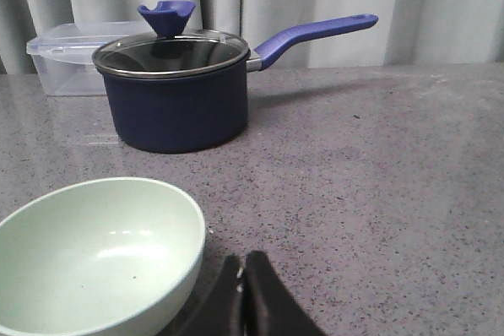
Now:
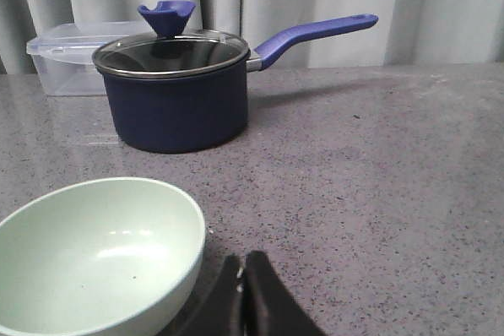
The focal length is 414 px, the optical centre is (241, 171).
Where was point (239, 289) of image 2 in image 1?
on the gripper
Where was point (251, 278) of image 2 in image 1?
on the gripper
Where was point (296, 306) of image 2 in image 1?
on the gripper
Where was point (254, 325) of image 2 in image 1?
on the gripper
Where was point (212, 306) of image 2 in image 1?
on the gripper
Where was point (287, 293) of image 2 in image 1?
on the gripper
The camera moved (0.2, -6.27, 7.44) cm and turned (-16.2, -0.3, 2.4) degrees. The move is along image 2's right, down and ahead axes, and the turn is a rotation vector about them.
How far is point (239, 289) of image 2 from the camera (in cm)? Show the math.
Same point in image 1: it moves with the camera, so can't triangulate
Depth ≈ 9.2 cm
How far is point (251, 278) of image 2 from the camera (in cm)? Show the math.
Same point in image 1: it moves with the camera, so can't triangulate
Depth ≈ 9.7 cm
